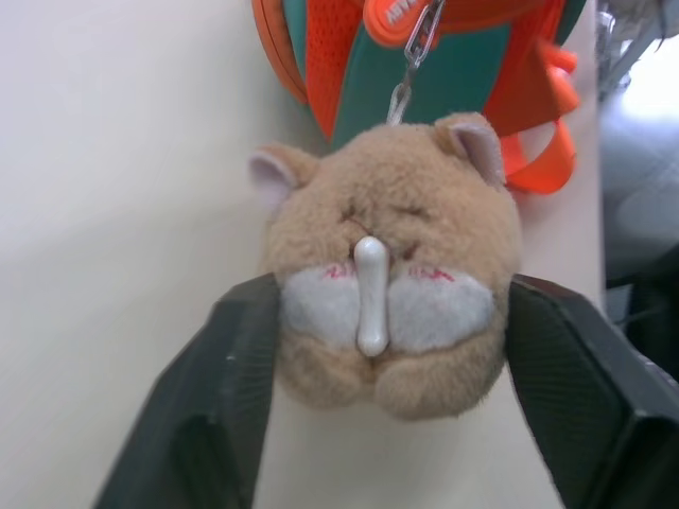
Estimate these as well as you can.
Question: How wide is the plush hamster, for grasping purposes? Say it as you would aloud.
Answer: Six centimetres

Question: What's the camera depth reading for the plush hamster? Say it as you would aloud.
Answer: Nine centimetres

